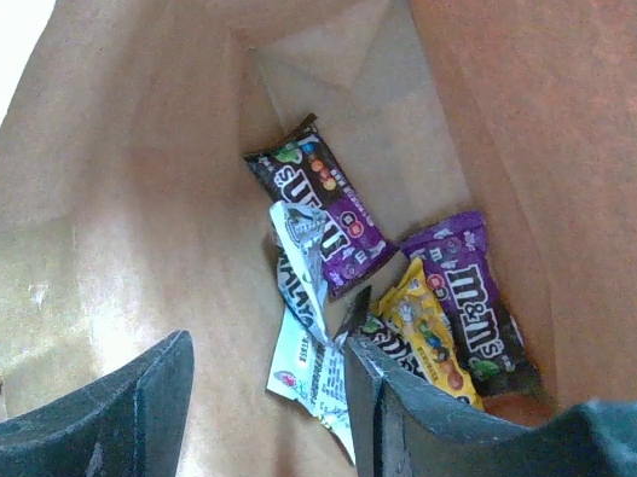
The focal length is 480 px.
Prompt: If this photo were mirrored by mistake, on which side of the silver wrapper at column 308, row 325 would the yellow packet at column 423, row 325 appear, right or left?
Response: left

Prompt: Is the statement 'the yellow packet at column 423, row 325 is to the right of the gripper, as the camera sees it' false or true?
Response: true

